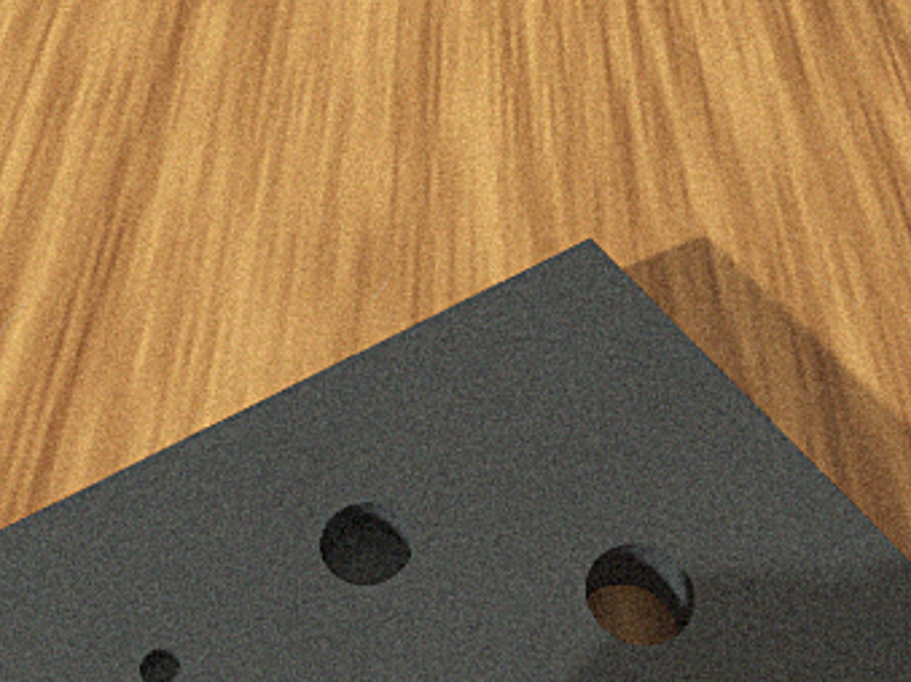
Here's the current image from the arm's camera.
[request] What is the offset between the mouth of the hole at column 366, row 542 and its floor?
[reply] around 0.9 centimetres
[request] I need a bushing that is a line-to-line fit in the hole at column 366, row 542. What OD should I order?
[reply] around 1.5 centimetres
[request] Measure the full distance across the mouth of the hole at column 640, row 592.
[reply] around 1.7 centimetres
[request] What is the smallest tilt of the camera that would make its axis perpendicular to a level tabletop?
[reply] around 38 degrees
